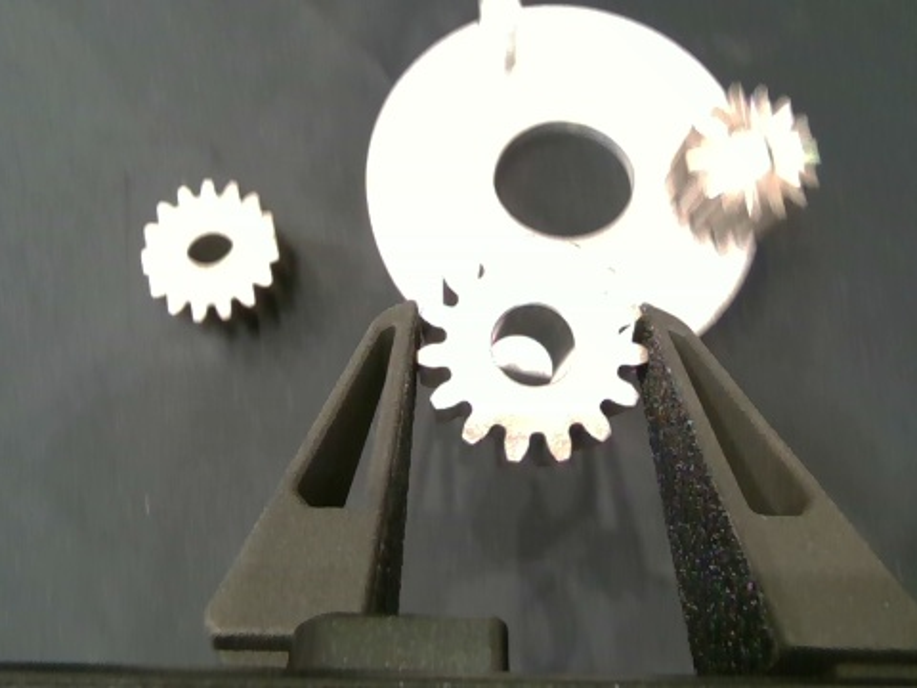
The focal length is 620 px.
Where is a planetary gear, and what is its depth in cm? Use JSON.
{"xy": [213, 247], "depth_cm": 19.4}
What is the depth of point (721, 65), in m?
0.234
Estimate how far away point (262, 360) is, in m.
0.203
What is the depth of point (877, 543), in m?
0.195
